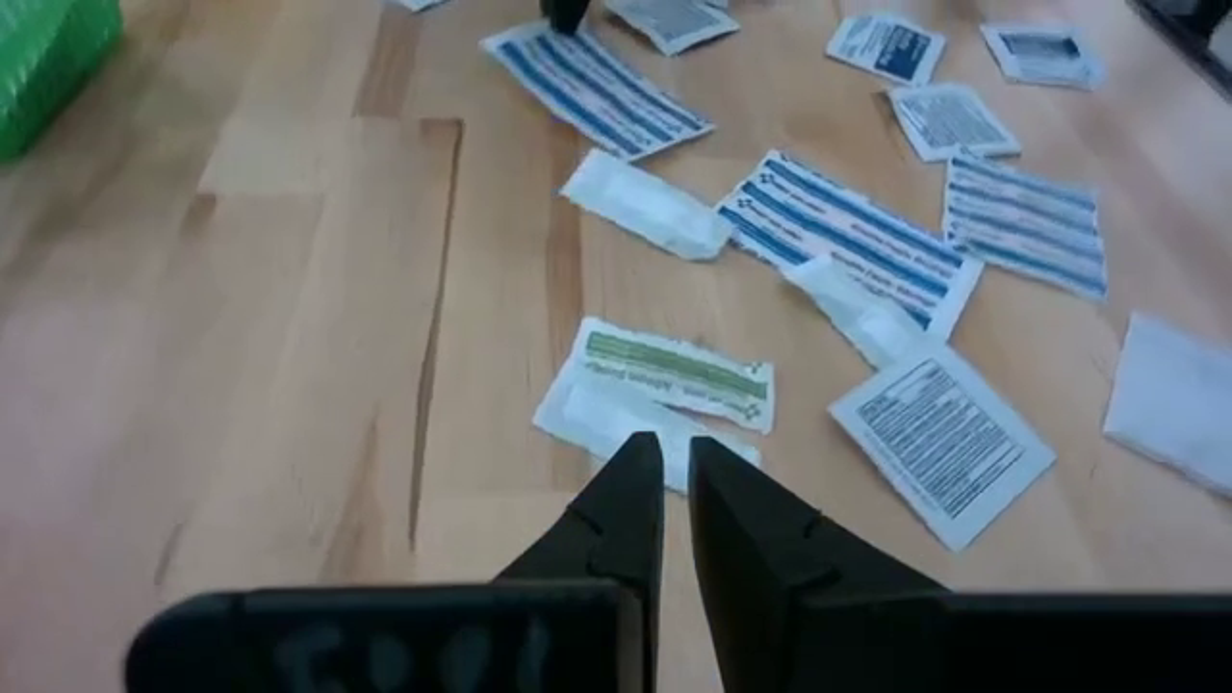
The length of the green-striped packet at (668, 368) is about 6.1 centimetres.
Seen from the camera, the green-striped packet at (668, 368) lies at a depth of 18.4 centimetres.
